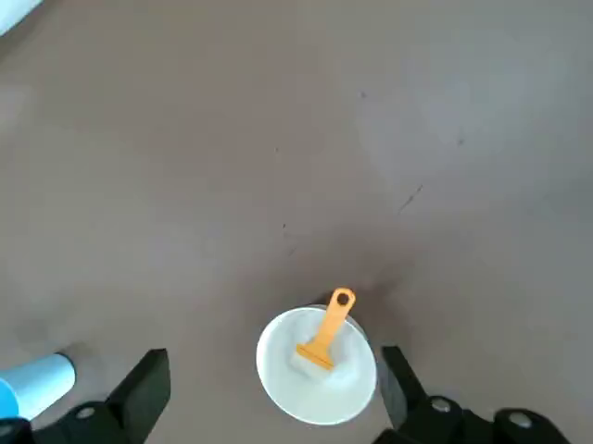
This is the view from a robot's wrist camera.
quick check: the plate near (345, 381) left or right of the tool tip right
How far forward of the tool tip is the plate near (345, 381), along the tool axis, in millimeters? 196
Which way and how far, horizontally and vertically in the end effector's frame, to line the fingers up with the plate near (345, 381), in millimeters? right: 56, down: 131
